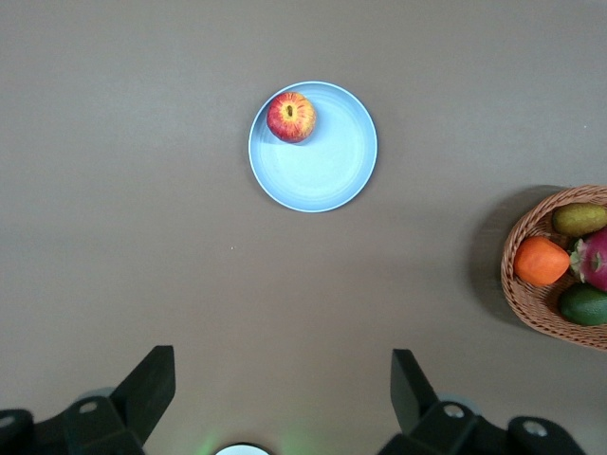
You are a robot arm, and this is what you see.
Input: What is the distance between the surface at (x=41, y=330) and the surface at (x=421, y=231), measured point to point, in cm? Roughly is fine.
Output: Straight line: 70 centimeters.
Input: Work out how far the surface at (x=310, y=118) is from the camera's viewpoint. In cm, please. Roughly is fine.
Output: I'd say 53 centimeters.
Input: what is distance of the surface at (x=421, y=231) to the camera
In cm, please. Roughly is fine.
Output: Approximately 62 centimeters.
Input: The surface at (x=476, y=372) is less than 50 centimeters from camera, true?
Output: nope
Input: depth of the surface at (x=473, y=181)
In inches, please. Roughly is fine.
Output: 24 inches.
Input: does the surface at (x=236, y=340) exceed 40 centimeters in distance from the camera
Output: yep
